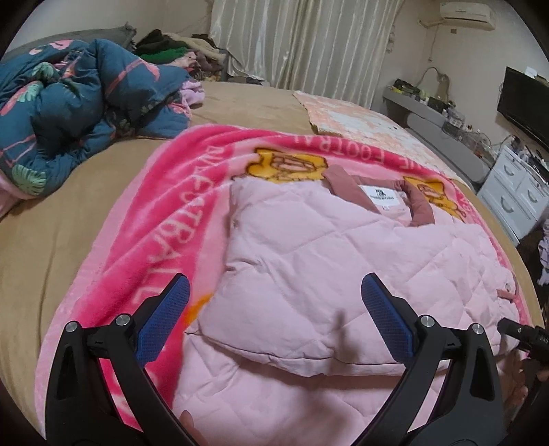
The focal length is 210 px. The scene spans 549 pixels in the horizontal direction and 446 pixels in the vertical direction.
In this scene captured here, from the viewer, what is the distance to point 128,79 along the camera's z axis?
0.355 meters

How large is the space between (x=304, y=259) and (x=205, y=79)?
206.2 centimetres

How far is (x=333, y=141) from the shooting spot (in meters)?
0.495

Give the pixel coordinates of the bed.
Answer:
[69,219]

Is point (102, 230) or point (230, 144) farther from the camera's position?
point (230, 144)

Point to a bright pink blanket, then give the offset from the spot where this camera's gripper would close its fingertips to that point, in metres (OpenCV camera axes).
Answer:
[164,219], offset (-0.153, -0.032, 0.139)

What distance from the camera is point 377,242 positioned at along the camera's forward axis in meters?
0.193

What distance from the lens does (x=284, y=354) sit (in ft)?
0.404

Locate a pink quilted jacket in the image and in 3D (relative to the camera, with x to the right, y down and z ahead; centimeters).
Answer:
(329, 270), at (4.6, 4.4, 16.8)

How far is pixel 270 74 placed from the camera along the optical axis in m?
2.019

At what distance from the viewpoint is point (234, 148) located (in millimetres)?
419

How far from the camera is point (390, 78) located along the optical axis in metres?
2.008

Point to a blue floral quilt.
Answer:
(69,102)

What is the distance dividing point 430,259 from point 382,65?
2.883m

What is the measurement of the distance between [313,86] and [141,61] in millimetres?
2271

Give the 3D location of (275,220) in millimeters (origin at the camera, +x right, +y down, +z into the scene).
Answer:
(1, 2, 201)

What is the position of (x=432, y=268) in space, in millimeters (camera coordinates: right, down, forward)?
(166, 52, 172)

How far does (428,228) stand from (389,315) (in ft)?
0.680

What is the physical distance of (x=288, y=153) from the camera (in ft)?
1.504

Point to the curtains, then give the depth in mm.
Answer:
(302,45), 1751 mm

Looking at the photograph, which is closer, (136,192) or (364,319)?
(364,319)

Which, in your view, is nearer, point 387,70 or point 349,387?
point 349,387
